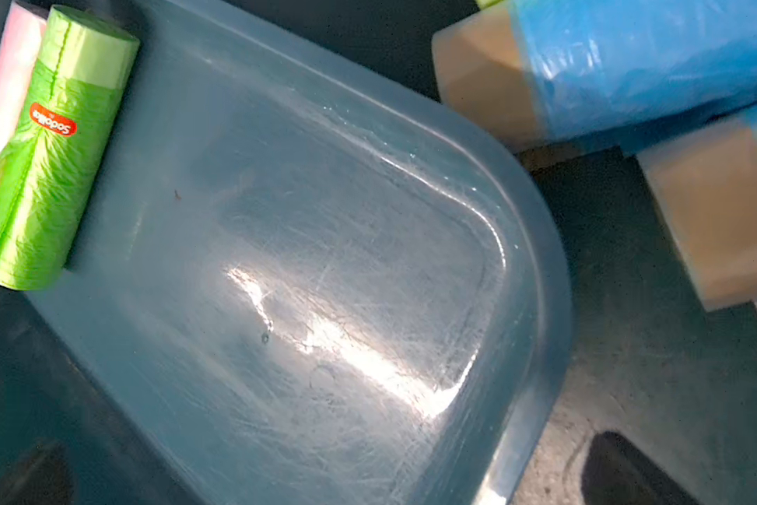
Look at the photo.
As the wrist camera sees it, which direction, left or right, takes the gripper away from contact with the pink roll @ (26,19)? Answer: Right
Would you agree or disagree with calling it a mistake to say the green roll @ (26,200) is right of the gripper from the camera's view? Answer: Agree
